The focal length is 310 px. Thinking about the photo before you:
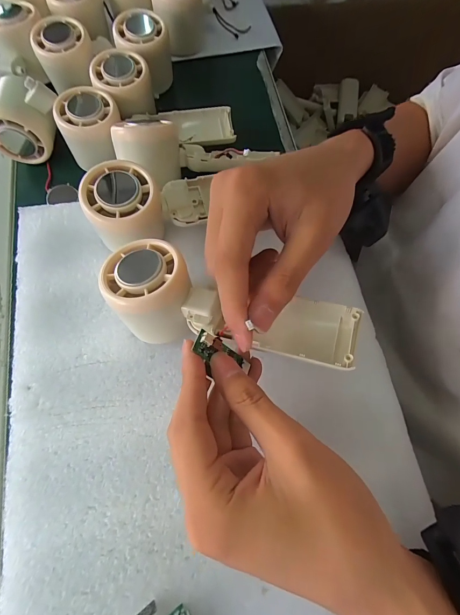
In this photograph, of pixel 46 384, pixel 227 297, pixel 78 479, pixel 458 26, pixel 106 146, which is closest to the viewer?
pixel 227 297

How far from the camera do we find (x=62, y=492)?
195mm

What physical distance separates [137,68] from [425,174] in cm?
28.6

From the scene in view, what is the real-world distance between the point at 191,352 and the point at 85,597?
0.522 ft

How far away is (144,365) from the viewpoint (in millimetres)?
227

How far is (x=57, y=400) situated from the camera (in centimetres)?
21.6

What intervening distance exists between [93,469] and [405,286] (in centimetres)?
30.4

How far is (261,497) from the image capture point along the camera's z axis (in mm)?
130

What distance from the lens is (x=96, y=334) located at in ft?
0.77

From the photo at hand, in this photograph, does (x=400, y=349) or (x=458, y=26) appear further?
(x=458, y=26)

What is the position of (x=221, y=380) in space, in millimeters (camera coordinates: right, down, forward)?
(-5, 40, 167)

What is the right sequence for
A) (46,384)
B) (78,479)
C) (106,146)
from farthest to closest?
(106,146) > (46,384) > (78,479)

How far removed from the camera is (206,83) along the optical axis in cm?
40.8

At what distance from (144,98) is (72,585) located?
39.4cm

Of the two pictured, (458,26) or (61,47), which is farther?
(458,26)

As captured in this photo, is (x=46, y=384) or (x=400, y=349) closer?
(x=46, y=384)

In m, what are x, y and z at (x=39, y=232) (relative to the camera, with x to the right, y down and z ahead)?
(-0.163, -0.063, 0.262)

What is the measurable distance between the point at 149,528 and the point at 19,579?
0.08 metres

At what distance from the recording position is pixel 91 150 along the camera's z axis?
0.29 meters

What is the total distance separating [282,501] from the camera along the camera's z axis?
128 millimetres

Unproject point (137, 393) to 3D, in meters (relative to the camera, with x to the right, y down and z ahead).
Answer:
(-0.067, 0.062, 0.219)

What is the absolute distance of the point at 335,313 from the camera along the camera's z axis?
0.19 metres

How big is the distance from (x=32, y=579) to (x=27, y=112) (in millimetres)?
363
